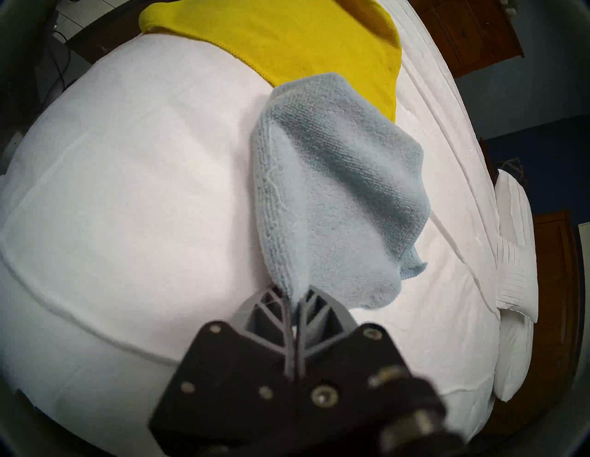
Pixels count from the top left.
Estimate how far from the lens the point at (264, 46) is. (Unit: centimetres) Looks like 15.1cm.
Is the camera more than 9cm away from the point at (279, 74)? Yes
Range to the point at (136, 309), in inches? I'd estimate 3.3in.
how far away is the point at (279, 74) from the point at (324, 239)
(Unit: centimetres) Just about 12.2cm.
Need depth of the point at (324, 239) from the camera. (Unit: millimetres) 137mm or so.
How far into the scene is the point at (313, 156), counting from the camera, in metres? That's 0.137m.
